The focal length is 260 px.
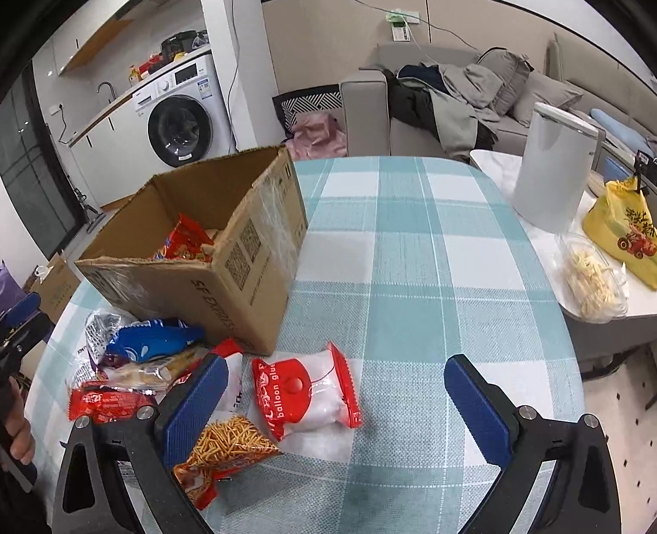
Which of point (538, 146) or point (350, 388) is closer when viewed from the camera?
point (350, 388)

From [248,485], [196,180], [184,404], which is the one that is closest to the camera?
[184,404]

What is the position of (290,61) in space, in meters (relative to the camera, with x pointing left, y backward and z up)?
(0.298, -1.534, 1.568)

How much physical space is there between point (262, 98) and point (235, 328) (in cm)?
177.4

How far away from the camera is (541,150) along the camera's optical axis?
334 millimetres

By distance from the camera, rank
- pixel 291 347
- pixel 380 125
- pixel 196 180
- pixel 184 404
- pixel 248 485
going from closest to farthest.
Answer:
pixel 184 404 < pixel 248 485 < pixel 291 347 < pixel 196 180 < pixel 380 125

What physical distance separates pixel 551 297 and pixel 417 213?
0.622 feet

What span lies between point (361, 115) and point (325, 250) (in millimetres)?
1017

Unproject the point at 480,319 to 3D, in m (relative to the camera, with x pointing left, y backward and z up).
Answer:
(-0.130, -0.196, -0.044)

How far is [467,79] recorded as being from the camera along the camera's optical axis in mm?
942

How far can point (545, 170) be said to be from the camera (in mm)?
340

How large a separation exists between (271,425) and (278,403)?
1.7 centimetres

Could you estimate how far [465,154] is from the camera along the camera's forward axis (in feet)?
3.060

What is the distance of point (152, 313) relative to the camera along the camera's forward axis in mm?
194

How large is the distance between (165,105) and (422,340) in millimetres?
1841

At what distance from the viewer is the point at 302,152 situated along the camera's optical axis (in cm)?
175.3

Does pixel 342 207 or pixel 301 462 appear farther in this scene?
pixel 342 207

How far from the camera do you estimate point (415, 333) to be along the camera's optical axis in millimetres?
200

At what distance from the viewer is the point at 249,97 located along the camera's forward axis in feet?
4.236

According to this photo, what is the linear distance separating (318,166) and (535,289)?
0.386 m

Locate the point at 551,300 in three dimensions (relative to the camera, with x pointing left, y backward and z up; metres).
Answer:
(-0.223, -0.191, -0.029)

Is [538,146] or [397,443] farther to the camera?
[538,146]

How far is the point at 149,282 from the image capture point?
0.494ft
